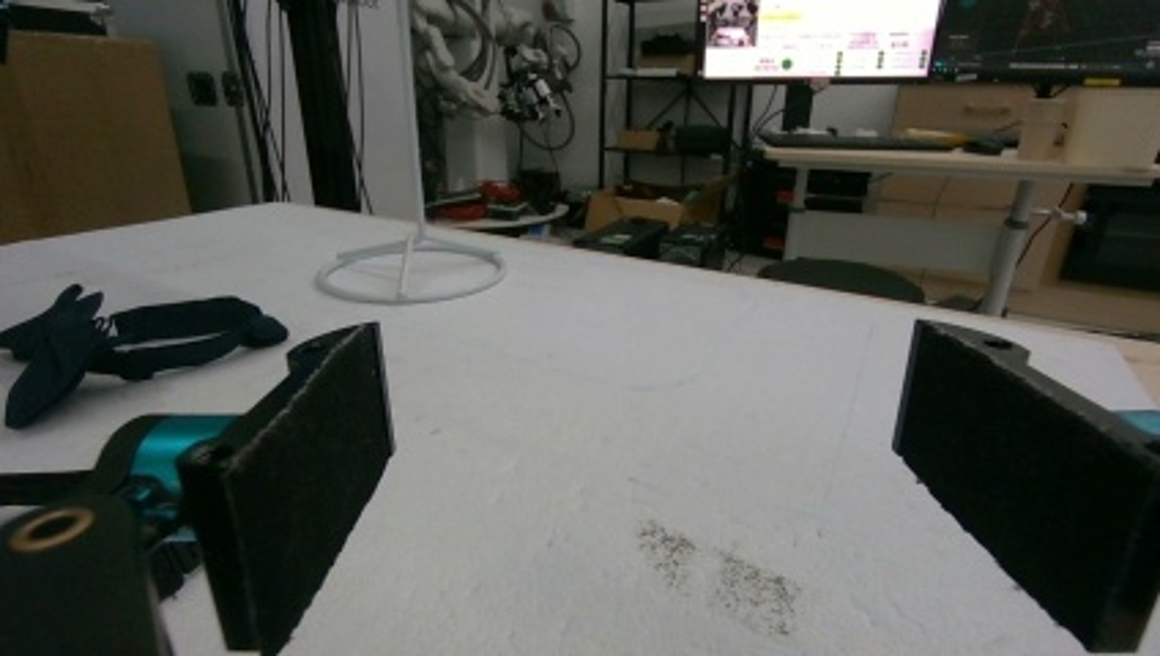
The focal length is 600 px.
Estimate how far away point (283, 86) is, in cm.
145.2
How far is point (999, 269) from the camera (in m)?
1.663
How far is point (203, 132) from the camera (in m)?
2.159
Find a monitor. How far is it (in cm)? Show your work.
Location: (767, 39)
Endpoints: (699, 41), (931, 41)
Size in the image = 931 - 699 = 232 px
Physical size ~ 58.8 cm
Distance = focal length * physical size / size in the image = 600 * 58.8 / 232 = 152.1 cm
